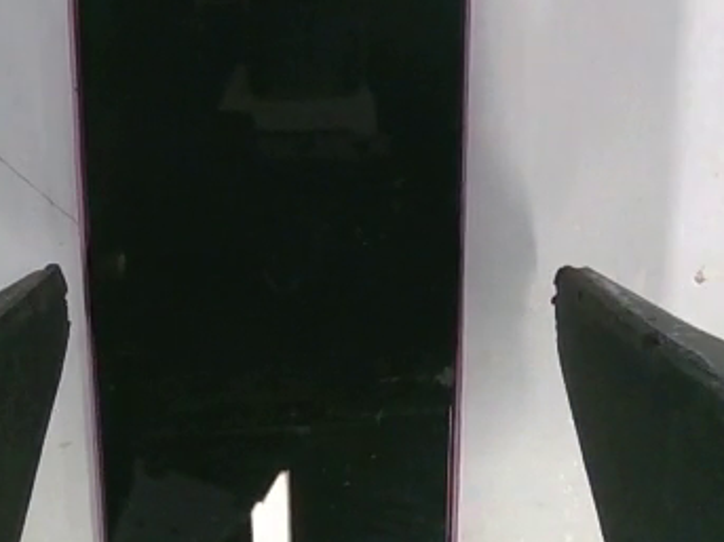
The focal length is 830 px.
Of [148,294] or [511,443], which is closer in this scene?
[148,294]

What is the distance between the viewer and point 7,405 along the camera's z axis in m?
0.12

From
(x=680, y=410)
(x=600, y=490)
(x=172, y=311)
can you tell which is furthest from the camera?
(x=172, y=311)

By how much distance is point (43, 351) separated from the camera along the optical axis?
13.8 centimetres

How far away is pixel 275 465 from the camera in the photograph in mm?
164

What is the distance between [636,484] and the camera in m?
0.12

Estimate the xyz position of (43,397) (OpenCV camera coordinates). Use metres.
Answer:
(-0.054, 0.021, 0.139)

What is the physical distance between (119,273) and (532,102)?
0.08m

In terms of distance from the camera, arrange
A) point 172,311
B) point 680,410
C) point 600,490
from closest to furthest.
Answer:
point 680,410 → point 600,490 → point 172,311

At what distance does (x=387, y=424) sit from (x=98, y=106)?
0.264ft

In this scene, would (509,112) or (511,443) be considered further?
(511,443)

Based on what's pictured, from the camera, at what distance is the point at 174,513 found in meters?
0.17

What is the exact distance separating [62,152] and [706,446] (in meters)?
0.11

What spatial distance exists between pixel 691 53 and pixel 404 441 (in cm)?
9.0

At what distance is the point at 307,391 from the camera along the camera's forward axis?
16.0cm

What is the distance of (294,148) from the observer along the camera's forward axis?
0.14m

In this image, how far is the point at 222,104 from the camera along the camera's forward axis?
14.1 cm

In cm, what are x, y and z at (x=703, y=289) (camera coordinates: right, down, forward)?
(6.6, 0.3, 16.5)

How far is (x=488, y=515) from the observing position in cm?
17.6

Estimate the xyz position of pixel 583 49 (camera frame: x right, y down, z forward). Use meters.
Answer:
(0.040, -0.040, 0.148)

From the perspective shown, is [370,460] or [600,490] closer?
[600,490]

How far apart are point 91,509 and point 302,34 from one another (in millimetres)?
104
